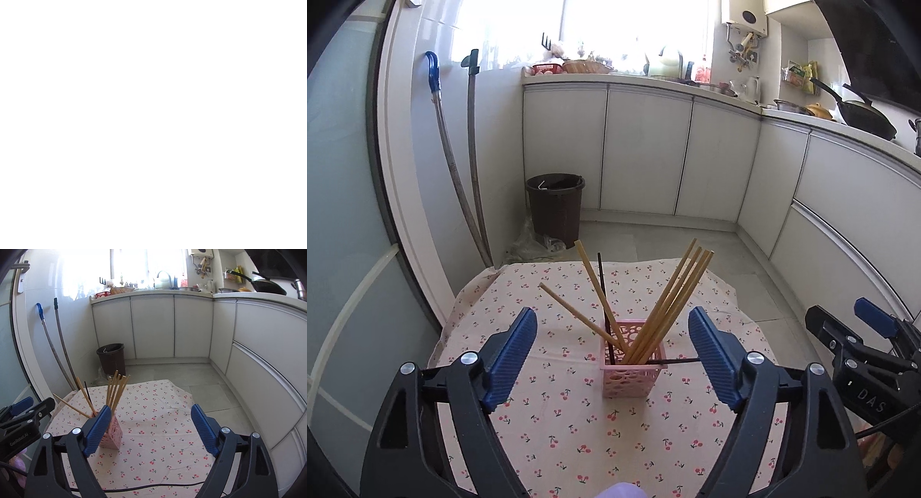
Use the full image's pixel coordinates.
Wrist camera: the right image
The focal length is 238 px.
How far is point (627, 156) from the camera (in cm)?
107.3
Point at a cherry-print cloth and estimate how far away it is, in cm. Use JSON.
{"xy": [576, 429], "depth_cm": 24.7}
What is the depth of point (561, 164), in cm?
108.9
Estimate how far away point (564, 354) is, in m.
0.350
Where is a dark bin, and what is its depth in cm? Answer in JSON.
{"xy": [555, 207], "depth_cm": 91.5}
